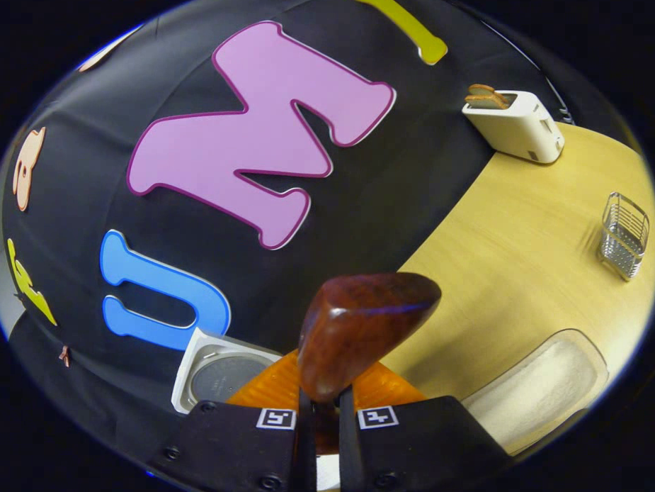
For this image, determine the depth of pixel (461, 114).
It's 361 millimetres away.
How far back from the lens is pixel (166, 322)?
Its depth is about 352 millimetres.
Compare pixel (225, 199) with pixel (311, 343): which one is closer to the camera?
It's pixel (311, 343).
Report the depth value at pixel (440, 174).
Looks like 417 millimetres.
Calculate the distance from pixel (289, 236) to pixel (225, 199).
~121 millimetres
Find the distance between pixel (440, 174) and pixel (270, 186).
346 millimetres
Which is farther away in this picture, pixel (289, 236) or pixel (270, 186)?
Probably pixel (289, 236).
